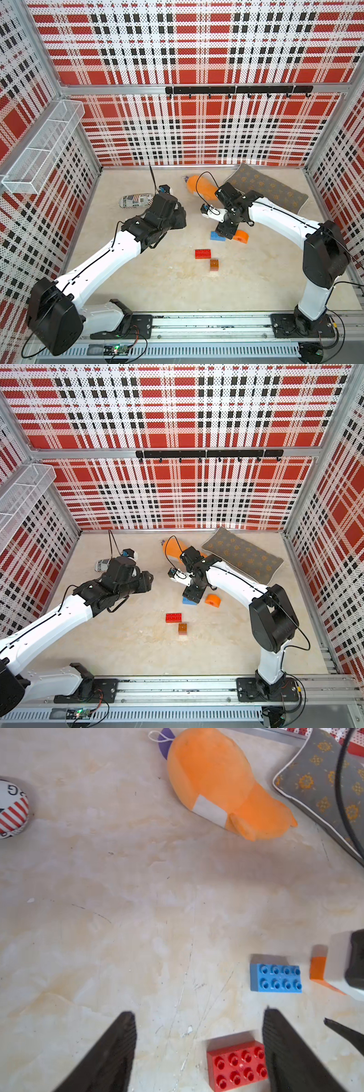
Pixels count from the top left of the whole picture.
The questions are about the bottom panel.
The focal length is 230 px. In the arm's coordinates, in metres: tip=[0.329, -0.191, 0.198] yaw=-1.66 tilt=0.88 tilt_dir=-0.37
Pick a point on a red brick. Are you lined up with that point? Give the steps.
Red brick: pixel (237, 1066)
Going straight down, the gripper lands at: (147, 999)
Error right in the image ≈ 0.096 m
Error up in the image ≈ -0.062 m
Image right, in the arm's axes = (cos(yaw), sin(yaw)) = (cos(-1.66), sin(-1.66)) = (-0.089, -0.996)
Image up, in the arm's axes = (-sin(yaw), cos(yaw)) = (0.996, -0.089)
Move = error right * image right + error up * image up = 0.096 * (-0.089, -0.996) + (-0.062) * (0.996, -0.089) = (-0.070, -0.090) m
New position = tip + move = (0.329, -0.191) + (-0.070, -0.090) = (0.259, -0.281) m
Length of the move = sqrt((-0.070)^2 + (-0.090)^2) = 0.114 m
Lined up (within 0.02 m)? 0.114 >= 0.02, so no
